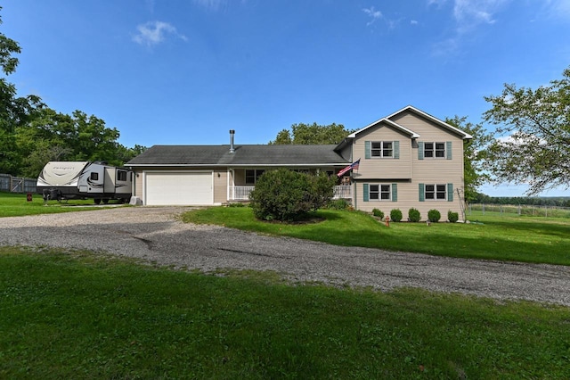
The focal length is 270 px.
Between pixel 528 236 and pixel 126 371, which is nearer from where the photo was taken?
pixel 126 371

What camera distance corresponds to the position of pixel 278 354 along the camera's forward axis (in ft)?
8.07

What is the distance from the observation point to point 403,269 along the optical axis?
5871 millimetres

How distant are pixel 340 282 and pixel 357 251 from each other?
3.04 meters

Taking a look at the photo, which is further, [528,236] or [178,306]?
[528,236]

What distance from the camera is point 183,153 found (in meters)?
20.5

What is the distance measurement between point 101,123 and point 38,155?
34.9ft

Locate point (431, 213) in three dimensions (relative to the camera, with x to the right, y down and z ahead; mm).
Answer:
(9629, 1551, 17672)

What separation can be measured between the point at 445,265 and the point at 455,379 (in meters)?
4.83

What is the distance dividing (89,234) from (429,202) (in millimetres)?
18585

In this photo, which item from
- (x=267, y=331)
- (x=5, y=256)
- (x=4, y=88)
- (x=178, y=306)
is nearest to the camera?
(x=267, y=331)

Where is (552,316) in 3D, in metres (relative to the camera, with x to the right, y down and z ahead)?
(3.65, 1.72, 3.66)

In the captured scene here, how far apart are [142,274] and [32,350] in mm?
2211

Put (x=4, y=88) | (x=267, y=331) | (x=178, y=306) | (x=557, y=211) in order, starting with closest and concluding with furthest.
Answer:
(x=267, y=331) < (x=178, y=306) < (x=4, y=88) < (x=557, y=211)

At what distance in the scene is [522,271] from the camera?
618 cm

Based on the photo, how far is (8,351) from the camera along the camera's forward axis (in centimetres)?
233

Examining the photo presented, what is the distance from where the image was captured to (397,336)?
2.85 meters

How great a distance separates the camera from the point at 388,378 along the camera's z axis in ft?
7.29

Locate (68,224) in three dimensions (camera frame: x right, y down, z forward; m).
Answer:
(-7.69, 1.22, 9.54)

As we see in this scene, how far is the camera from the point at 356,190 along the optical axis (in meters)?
18.0

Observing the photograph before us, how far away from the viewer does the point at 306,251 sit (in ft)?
24.0

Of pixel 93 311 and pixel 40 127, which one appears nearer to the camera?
pixel 93 311

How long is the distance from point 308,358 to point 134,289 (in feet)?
9.07
